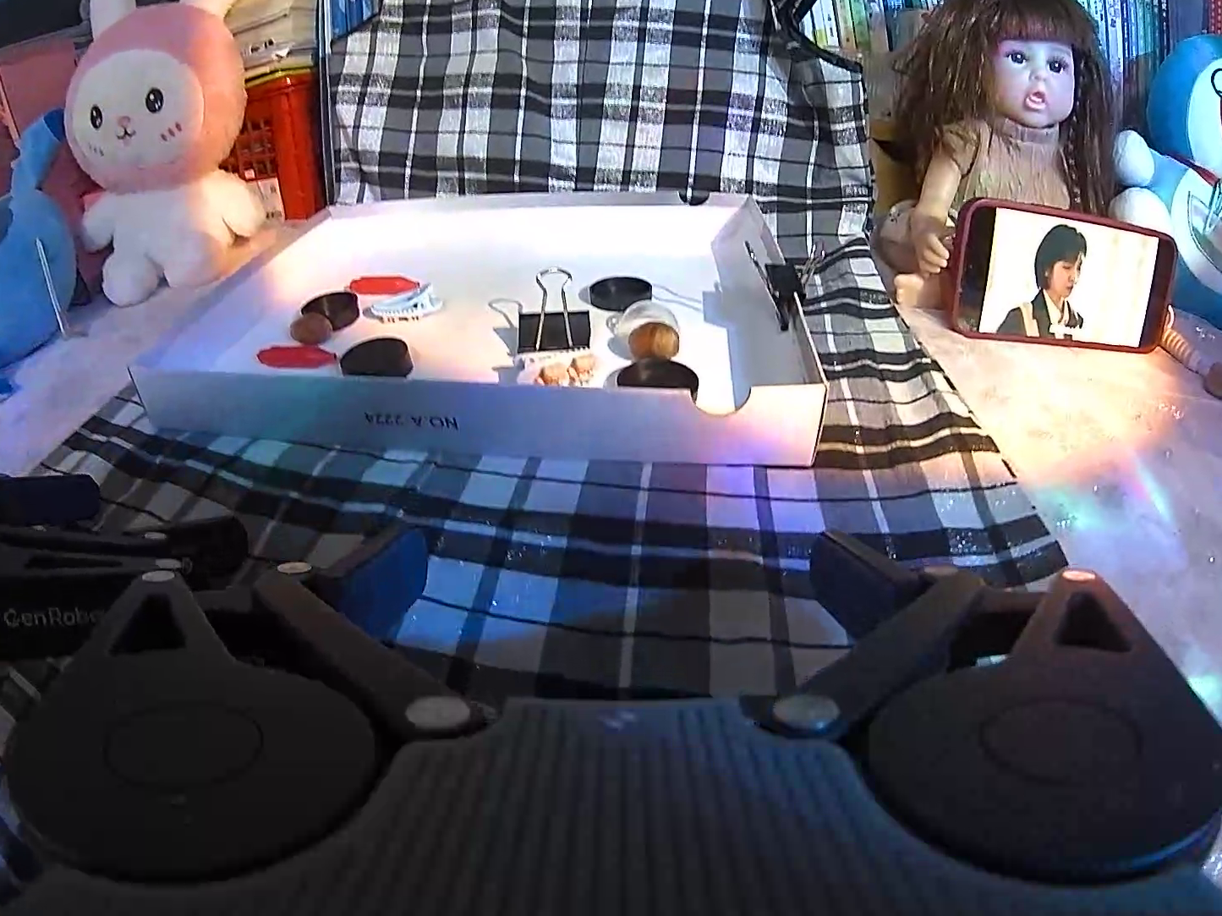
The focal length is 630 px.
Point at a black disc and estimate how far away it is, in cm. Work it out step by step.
Location: (615, 293)
Endpoints: (589, 294), (651, 294)
Apparent size = 651 - 589 = 62 px
Physical size ≈ 3.4 cm
Depth = focal length × physical size / apparent size = 630 × 3.4 / 62 = 34.5 cm
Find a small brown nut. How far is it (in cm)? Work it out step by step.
Location: (653, 339)
Endpoints: (627, 340), (679, 340)
Apparent size = 679 - 627 = 52 px
Physical size ≈ 2.3 cm
Depth = focal length × physical size / apparent size = 630 × 2.3 / 52 = 27.9 cm
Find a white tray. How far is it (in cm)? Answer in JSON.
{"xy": [484, 251], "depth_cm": 40.2}
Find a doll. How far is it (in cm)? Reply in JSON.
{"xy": [1005, 83], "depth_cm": 30.9}
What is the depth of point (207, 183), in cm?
40.6
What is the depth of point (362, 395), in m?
0.22
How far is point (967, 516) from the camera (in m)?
0.20
